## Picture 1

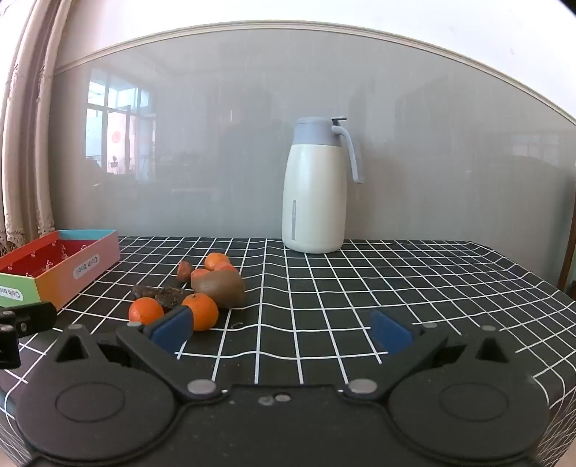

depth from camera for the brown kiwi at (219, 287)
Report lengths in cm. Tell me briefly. 29.9 cm.
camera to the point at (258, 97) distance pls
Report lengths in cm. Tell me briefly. About 56.2 cm from the camera.
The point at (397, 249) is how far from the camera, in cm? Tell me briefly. Looks like 55.6 cm.
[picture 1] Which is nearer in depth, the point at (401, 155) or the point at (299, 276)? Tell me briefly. I'd say the point at (299, 276).
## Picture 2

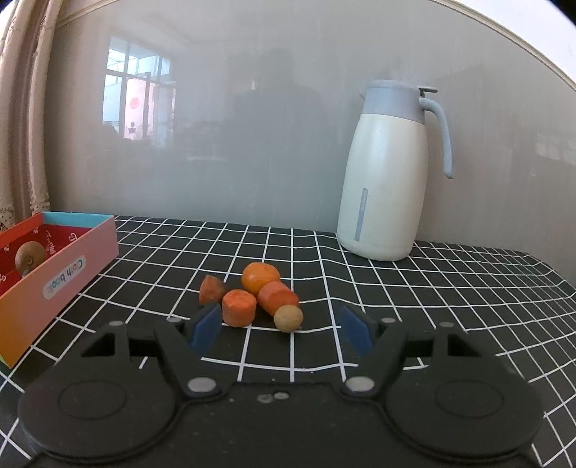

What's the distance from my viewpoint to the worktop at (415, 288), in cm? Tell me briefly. Somewhere near 30.9 cm.
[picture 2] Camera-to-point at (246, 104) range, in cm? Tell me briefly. Close to 41.5 cm.
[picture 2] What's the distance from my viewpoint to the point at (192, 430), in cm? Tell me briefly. The camera is 4.1 cm from the point at (192, 430).
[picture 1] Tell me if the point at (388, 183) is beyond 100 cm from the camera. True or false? false
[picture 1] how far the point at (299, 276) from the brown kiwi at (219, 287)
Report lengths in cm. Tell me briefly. Best guess: 15.3 cm.
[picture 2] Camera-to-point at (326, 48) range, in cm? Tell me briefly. Approximately 37.0 cm.
